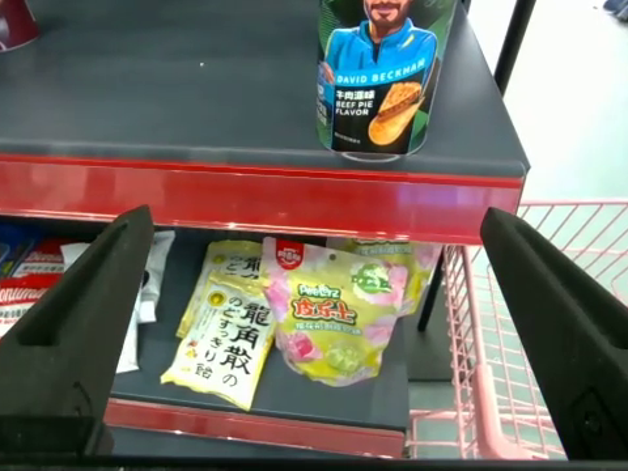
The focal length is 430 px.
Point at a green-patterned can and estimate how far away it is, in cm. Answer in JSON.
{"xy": [381, 34], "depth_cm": 19.0}
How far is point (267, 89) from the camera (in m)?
0.303
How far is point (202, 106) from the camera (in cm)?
29.0
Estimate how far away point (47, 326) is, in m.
0.083
